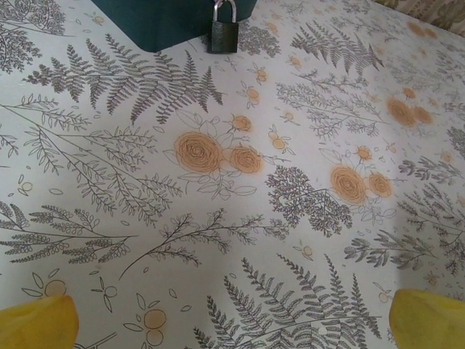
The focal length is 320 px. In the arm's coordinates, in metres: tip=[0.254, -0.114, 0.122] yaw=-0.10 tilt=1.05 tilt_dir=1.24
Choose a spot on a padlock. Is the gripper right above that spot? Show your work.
Padlock: at (224, 33)
Where the gripper would land: (163, 347)
Error right in the image ≈ 0.027 m
Error up in the image ≈ 0.276 m
Image right, in the arm's axes = (cos(yaw), sin(yaw)) = (cos(-0.10), sin(-0.10)) = (0.995, -0.100)
Image up, in the arm's axes = (-sin(yaw), cos(yaw)) = (0.100, 0.995)
Move = error right × image right + error up × image up = 0.027 × (0.995, -0.100) + 0.276 × (0.100, 0.995) = (0.054, 0.272) m
Target = tip + move = (0.254, -0.114) + (0.054, 0.272) = (0.308, 0.158) m
Length of the move = √(0.054² + 0.272²) = 0.277 m
Lined up (within 0.02 m)? 0.277 ≥ 0.02, so no
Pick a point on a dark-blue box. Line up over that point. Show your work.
Dark-blue box: at (168, 16)
Where the gripper would land: (163, 347)
Error right in the image ≈ -0.029 m
Error up in the image ≈ 0.247 m
Image right, in the arm's axes = (cos(yaw), sin(yaw)) = (cos(-0.10), sin(-0.10)) = (0.995, -0.100)
Image up, in the arm's axes = (-sin(yaw), cos(yaw)) = (0.100, 0.995)
Move = error right × image right + error up × image up = -0.029 × (0.995, -0.100) + 0.247 × (0.100, 0.995) = (-0.004, 0.249) m
Target = tip + move = (0.254, -0.114) + (-0.004, 0.249) = (0.250, 0.135) m
Length of the move = √((-0.004)² + 0.249²) = 0.249 m
Lined up already (within 0.02 m)? 0.249 ≥ 0.02, so no
